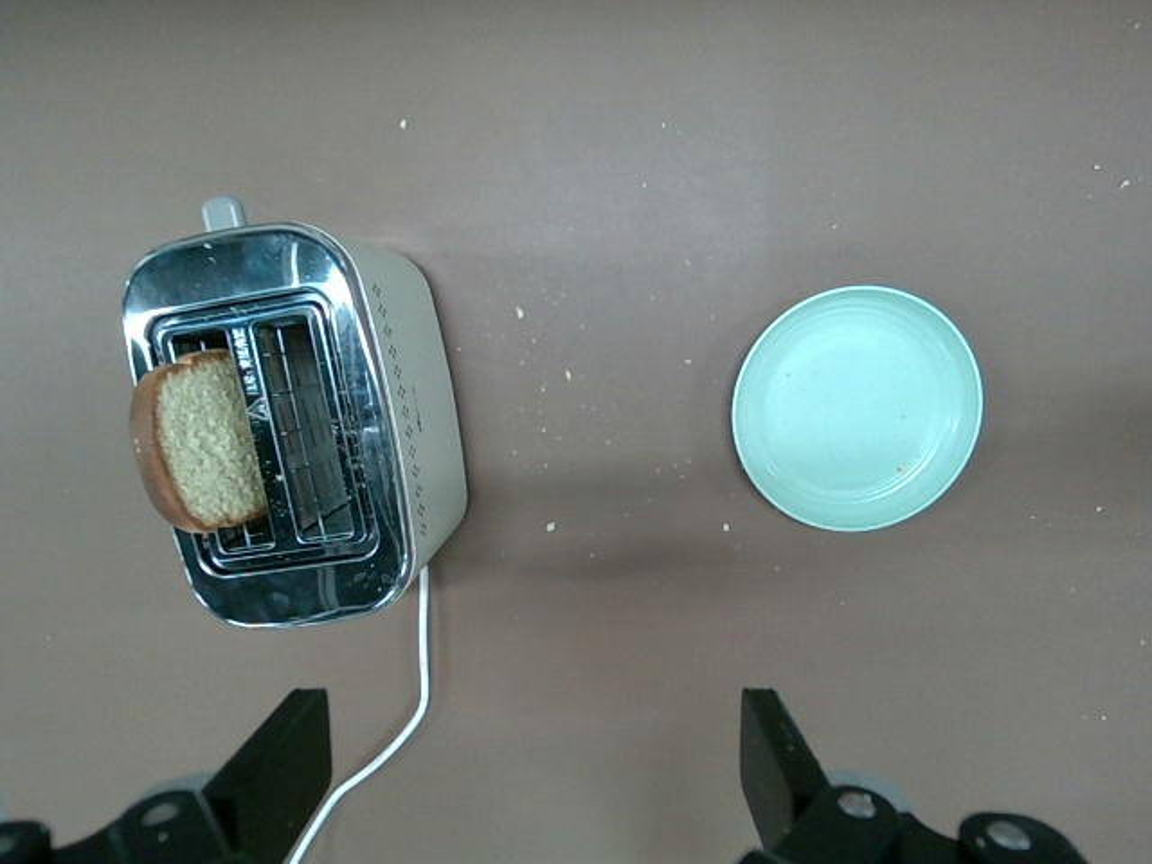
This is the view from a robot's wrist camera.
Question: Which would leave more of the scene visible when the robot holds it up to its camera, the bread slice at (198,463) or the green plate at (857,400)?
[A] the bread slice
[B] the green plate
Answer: [A]

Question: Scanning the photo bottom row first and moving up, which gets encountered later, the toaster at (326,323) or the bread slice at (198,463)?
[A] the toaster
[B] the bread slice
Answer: [A]

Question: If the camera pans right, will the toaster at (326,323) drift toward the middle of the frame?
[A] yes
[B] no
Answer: [B]

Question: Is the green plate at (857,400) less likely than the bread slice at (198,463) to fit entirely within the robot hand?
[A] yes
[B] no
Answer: [A]

